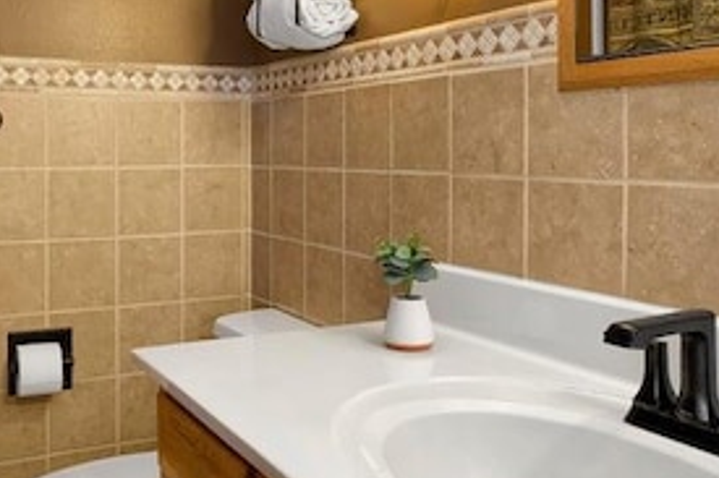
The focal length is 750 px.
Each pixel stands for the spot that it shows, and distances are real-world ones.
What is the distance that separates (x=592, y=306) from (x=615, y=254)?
8 cm

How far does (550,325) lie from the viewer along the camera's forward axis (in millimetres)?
1182

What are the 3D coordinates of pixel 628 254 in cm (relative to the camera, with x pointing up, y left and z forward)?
(-1, -35, 110)

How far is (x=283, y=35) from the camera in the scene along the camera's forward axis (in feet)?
5.40

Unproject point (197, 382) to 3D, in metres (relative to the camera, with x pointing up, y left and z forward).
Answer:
(-0.19, 0.23, 1.03)

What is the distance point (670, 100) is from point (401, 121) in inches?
21.8

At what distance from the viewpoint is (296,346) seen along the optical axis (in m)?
1.23

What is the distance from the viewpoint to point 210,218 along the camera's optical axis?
6.55 ft

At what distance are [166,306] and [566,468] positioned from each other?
1238 millimetres

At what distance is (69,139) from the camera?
1.78 meters

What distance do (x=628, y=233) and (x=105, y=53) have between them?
4.32ft

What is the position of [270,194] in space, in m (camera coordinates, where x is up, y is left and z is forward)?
(0.12, 0.24, 1.95)

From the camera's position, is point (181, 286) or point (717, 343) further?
point (181, 286)

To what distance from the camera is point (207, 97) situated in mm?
1962

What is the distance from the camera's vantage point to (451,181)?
4.50ft

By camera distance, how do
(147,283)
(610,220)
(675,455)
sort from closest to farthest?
(675,455)
(610,220)
(147,283)

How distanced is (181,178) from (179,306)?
1.12 feet

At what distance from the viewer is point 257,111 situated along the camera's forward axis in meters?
2.01

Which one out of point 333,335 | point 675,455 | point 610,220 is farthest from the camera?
point 333,335

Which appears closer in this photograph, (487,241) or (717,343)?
(717,343)

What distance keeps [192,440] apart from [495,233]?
0.59 metres

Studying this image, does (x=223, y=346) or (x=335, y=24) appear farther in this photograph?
(x=335, y=24)

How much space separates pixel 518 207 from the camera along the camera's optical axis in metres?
1.25
